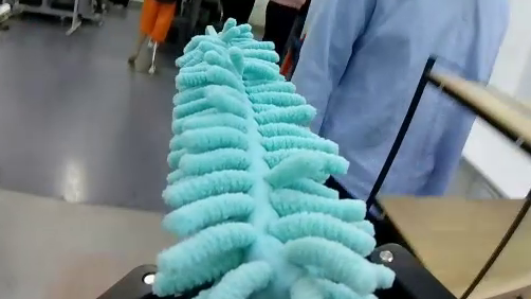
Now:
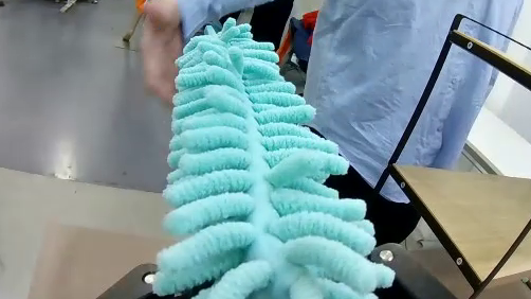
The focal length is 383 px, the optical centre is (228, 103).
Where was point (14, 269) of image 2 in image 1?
[26, 291]
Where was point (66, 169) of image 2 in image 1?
[74, 191]
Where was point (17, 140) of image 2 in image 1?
[26, 164]
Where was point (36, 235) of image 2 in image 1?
[47, 258]
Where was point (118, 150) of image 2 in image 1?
[126, 172]
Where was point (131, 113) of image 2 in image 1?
[137, 136]
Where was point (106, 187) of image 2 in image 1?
[114, 209]
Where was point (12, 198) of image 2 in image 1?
[22, 222]
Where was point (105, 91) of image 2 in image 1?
[111, 114]
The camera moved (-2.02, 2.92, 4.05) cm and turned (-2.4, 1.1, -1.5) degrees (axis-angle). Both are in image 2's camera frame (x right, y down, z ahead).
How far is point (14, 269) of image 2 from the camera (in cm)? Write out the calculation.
In image 1: (26, 291)
Lens distortion: too large to triangulate
Depth ≈ 119.8 cm
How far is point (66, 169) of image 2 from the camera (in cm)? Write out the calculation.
In image 1: (74, 191)
Lens distortion: too large to triangulate
Depth ≈ 182.4 cm
